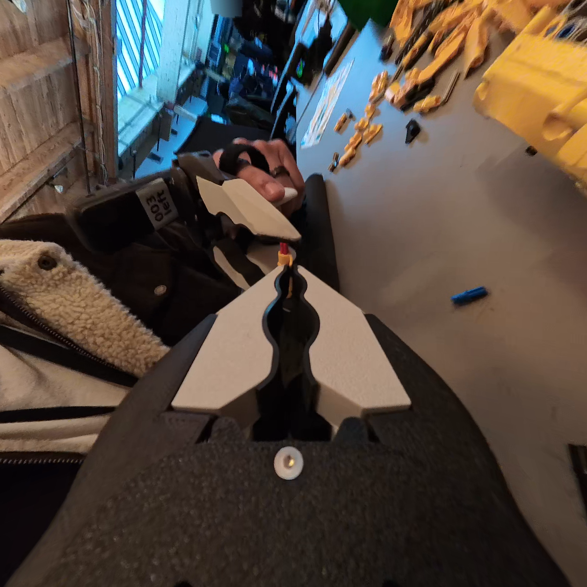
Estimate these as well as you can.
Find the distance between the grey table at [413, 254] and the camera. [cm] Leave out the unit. 17.7
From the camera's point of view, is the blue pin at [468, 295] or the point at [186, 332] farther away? point at [186, 332]
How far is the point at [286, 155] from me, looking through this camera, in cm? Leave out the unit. 23.5
